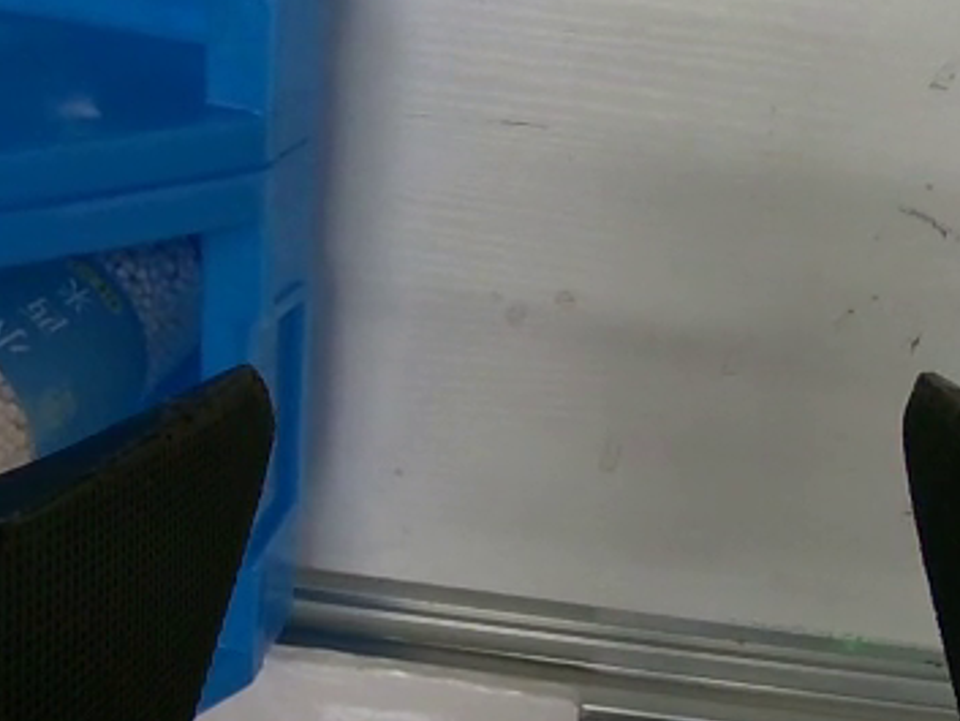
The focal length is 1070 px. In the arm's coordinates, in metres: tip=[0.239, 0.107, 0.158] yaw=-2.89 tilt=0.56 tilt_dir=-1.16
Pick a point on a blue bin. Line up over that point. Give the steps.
Blue bin: pixel (50, 63)
Spot straight below the gripper: (662, 156)
Gap right in the image ≈ -0.142 m
Gap up in the image ≈ 0.029 m
Image right, in the arm's axes = (cos(yaw), sin(yaw)) = (cos(-2.89), sin(-2.89)) = (-0.969, -0.249)
Image up, in the arm's axes = (-sin(yaw), cos(yaw)) = (0.249, -0.969)
Move = gap right × image right + gap up × image up = -0.142 × (-0.969, -0.249) + 0.029 × (0.249, -0.969) = (0.145, 0.007) m
New position = tip + move = (0.239, 0.107) + (0.145, 0.007) = (0.384, 0.114) m
Length of the move = √(0.145² + 0.007²) = 0.145 m
Lined up before moving (within 0.02 m)? 0.145 ≥ 0.02, so no
